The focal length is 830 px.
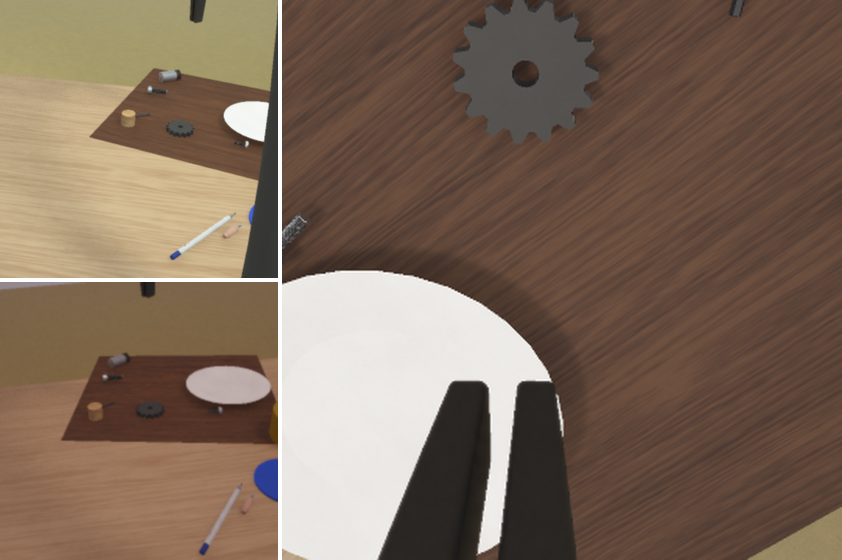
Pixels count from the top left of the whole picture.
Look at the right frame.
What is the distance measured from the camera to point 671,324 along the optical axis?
378 mm

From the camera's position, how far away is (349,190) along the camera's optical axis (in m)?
0.34

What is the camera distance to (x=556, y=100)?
1.052 feet

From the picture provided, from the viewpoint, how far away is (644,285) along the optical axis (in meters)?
0.37

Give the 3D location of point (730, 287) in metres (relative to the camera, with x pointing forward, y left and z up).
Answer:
(0.370, -0.075, -0.003)

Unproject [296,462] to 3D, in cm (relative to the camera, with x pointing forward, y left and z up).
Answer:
(40.2, 12.7, -8.8)

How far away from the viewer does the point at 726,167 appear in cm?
34.4

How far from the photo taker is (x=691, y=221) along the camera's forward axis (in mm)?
355

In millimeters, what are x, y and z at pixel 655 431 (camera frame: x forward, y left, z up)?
(405, -46, -74)

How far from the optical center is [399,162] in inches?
13.39

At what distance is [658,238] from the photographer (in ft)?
1.18

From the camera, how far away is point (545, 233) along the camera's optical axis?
35.6 cm
